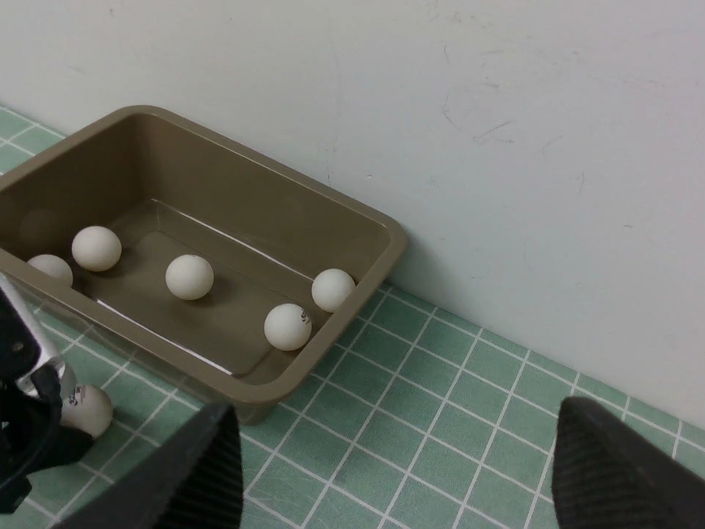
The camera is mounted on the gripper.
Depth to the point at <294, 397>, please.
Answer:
It's 541 mm away.
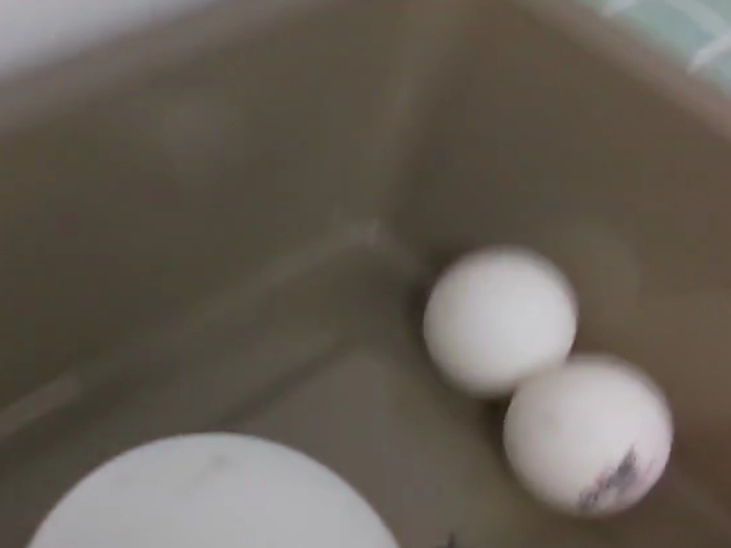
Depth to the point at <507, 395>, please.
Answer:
It's 370 mm away.
